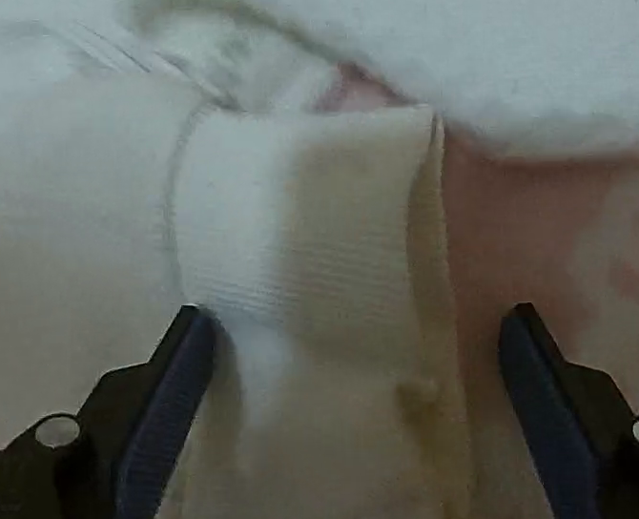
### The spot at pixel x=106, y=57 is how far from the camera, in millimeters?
162 millimeters

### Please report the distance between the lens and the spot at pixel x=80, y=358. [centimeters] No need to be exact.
15 centimeters

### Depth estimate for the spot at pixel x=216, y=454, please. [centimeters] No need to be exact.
12 centimeters

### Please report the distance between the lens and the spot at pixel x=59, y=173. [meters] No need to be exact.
0.16 meters

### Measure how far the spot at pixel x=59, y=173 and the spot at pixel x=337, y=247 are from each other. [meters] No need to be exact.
0.09 meters

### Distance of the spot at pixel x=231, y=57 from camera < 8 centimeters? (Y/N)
N

